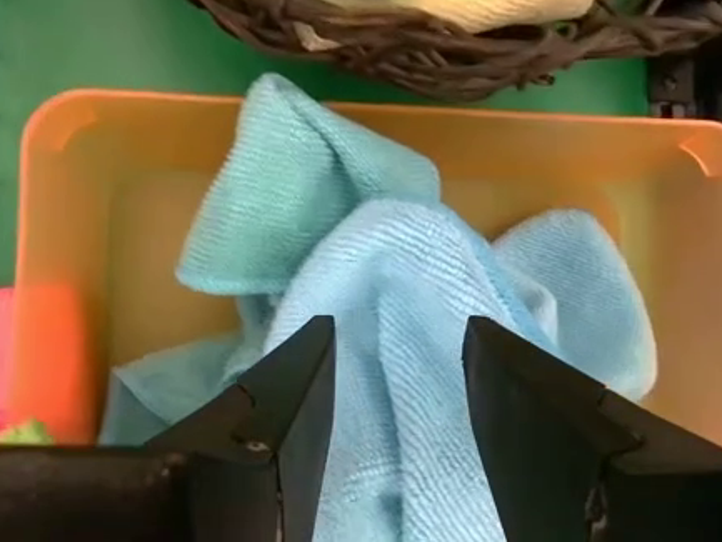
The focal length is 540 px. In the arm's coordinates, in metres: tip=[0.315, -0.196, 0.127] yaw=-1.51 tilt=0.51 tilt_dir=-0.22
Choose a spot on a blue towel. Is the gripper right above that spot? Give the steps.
Blue towel: pixel (335, 240)
Where the gripper would land: (353, 337)
Error right in the picture ≈ -0.005 m
Error up in the picture ≈ 0.025 m
Picture right, in the arm's axes = (cos(yaw), sin(yaw)) = (cos(-1.51), sin(-1.51)) = (0.061, -0.998)
Picture up, in the arm's axes = (-sin(yaw), cos(yaw)) = (0.998, 0.061)
Move = error right × picture right + error up × picture up = -0.005 × (0.061, -0.998) + 0.025 × (0.998, 0.061) = (0.025, 0.007) m
New position = tip + move = (0.315, -0.196) + (0.025, 0.007) = (0.340, -0.189) m
Length of the move = √(0.025² + 0.007²) = 0.026 m
Lined up (within 0.02 m)? 0.026 ≥ 0.02, so no
